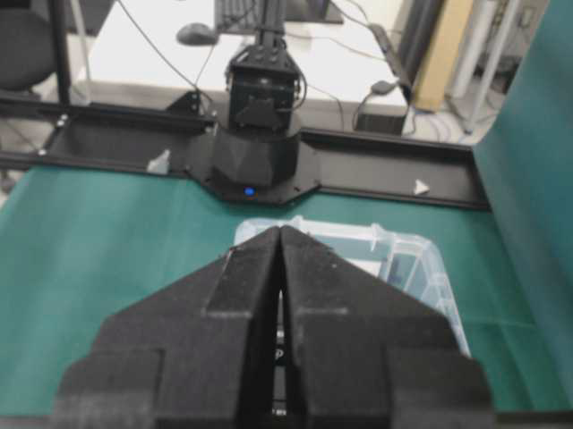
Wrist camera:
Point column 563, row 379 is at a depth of 24 inches.
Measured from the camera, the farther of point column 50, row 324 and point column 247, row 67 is point column 247, row 67.
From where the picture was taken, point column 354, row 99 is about 42 inches away.
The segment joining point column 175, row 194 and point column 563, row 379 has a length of 20 inches.
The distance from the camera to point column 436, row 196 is 33 inches.
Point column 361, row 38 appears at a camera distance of 50 inches.
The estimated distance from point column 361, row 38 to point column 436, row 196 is 23 inches.
